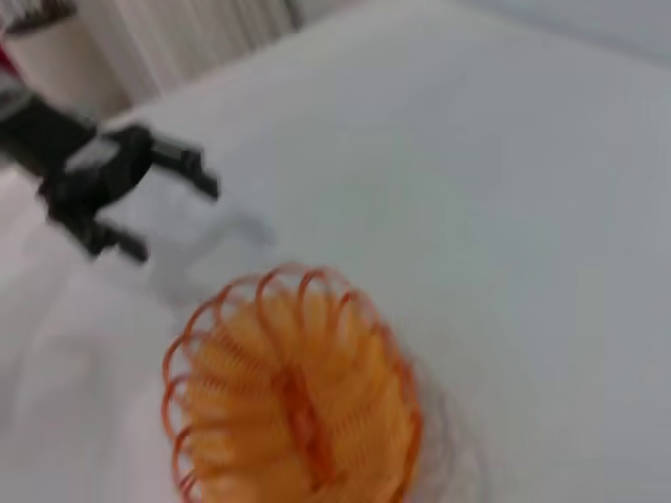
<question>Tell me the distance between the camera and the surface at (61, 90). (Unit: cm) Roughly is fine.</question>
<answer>The estimated depth of the surface at (61, 90) from the camera is 215 centimeters.</answer>
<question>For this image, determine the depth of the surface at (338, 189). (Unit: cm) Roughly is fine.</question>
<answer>Seen from the camera, the surface at (338, 189) lies at a depth of 51 centimeters.</answer>
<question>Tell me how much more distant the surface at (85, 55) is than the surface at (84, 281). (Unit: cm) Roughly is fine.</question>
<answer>The depth gap between the surface at (84, 281) and the farther surface at (85, 55) is 157 centimeters.</answer>
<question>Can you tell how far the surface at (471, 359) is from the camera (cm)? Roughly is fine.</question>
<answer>The surface at (471, 359) is at a depth of 35 centimeters.</answer>
